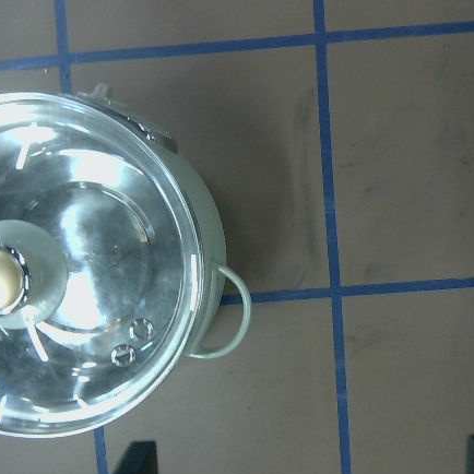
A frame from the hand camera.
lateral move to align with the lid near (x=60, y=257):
14.9 cm to the left
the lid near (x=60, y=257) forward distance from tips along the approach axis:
17.4 cm
